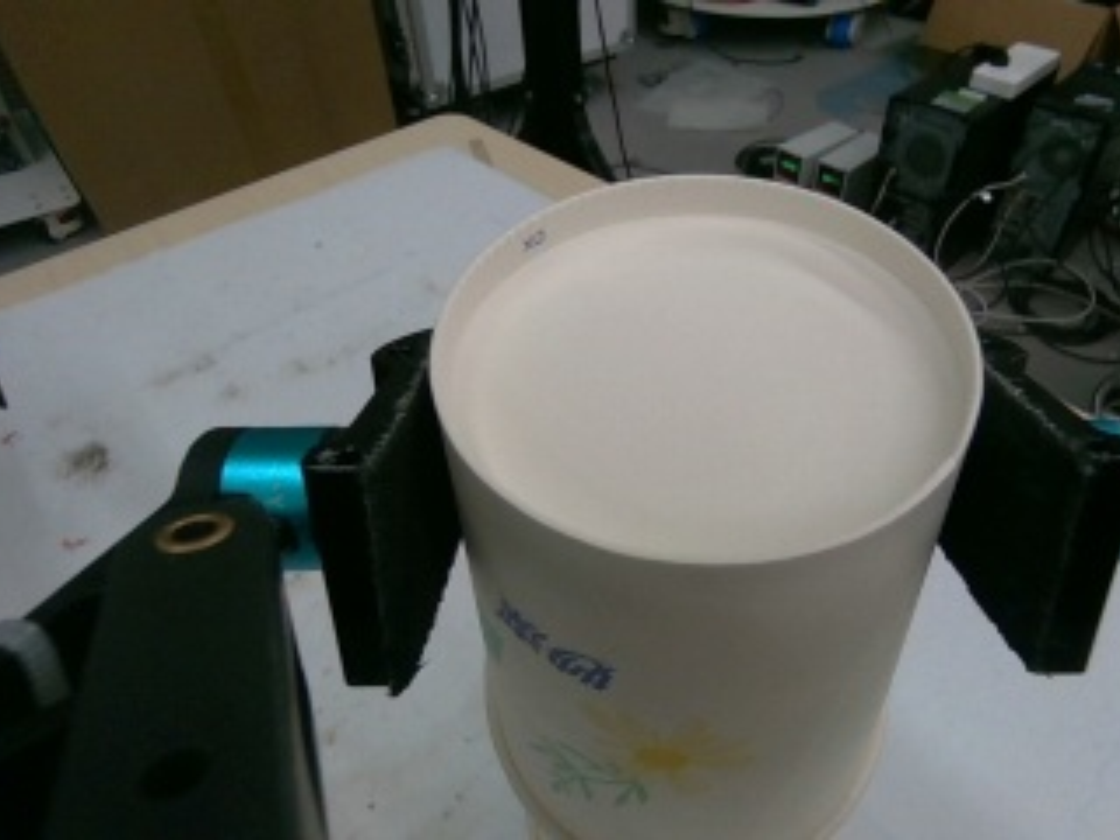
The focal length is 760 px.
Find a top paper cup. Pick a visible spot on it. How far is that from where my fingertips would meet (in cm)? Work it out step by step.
Where the fingertips would meet: at (689, 463), depth ~ 11.2 cm
Top paper cup: at (694, 509), depth ~ 7.6 cm
Forward = object depth - fingertip depth = 7.6 - 11.2 = -3.6 cm
Right of the fingertips ~ -0.2 cm
Down from the fingertips ~ 0.2 cm
Straight-line distance = sqrt(forward**2 + right**2 + down**2) = sqrt((-3.6)**2 + (-0.2)**2 + 0.2**2) = 3.6 cm
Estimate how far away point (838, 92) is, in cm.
237.5
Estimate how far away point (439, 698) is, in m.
0.291
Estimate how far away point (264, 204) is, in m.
0.587
